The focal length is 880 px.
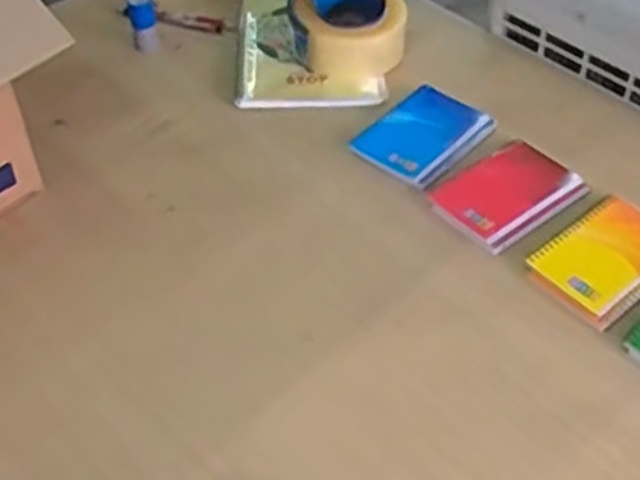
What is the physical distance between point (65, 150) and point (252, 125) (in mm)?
196

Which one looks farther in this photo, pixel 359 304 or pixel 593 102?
pixel 593 102

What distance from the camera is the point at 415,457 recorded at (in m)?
0.656

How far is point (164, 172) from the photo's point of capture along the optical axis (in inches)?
35.95

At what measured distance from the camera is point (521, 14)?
1036 millimetres

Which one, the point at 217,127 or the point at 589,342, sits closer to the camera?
the point at 589,342

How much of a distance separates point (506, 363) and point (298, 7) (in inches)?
20.03

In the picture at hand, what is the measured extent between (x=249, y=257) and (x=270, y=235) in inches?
1.28

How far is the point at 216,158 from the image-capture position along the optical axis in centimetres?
92.5

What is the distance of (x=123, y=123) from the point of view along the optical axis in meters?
0.972

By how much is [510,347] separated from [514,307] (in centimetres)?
4.4

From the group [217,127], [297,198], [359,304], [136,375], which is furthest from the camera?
[217,127]

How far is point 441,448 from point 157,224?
13.84 inches

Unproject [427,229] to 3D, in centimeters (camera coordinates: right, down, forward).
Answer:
(10.1, -1.0, 82.8)

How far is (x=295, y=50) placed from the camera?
40.03 inches

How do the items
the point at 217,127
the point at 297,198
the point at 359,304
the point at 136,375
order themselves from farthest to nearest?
the point at 217,127 > the point at 297,198 > the point at 359,304 > the point at 136,375

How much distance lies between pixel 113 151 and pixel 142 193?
81 millimetres

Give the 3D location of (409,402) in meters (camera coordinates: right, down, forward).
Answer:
(0.071, 0.129, 0.696)

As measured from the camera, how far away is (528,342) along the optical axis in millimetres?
743

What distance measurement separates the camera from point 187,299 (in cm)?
77.6

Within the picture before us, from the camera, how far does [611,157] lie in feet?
3.058

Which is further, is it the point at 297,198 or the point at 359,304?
the point at 297,198

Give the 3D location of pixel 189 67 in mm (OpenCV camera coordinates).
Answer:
(-152, -203, 1045)
